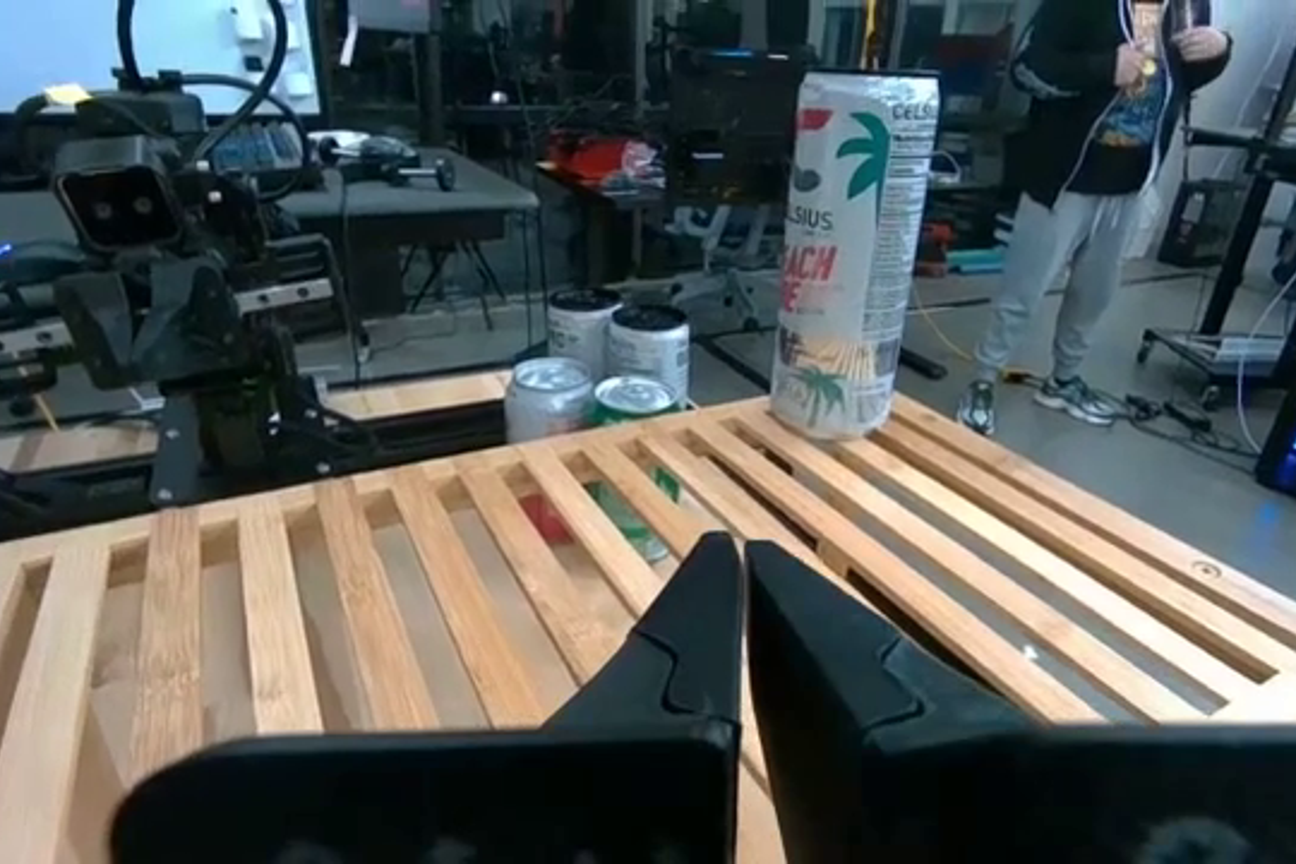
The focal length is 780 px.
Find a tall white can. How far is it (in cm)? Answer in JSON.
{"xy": [870, 111], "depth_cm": 29.7}
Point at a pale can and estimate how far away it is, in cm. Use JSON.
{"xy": [582, 310], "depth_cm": 57.1}
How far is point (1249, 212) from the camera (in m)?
3.04
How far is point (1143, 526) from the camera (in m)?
0.31
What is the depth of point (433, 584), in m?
0.26
